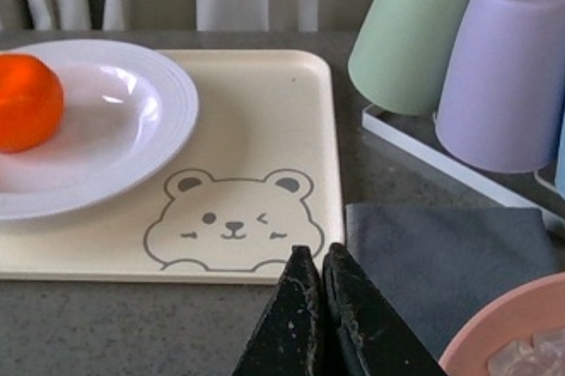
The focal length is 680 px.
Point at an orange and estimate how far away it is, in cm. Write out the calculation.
Location: (12, 94)
Edge pixels: (10, 53), (10, 151)
Apparent size = 151 - 53 = 98 px
True size: about 7.1 cm
Distance = focal length * true size / apparent size = 680 * 7.1 / 98 = 49.3 cm
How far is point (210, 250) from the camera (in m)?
0.43
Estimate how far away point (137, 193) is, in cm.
47.4
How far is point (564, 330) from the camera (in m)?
0.28
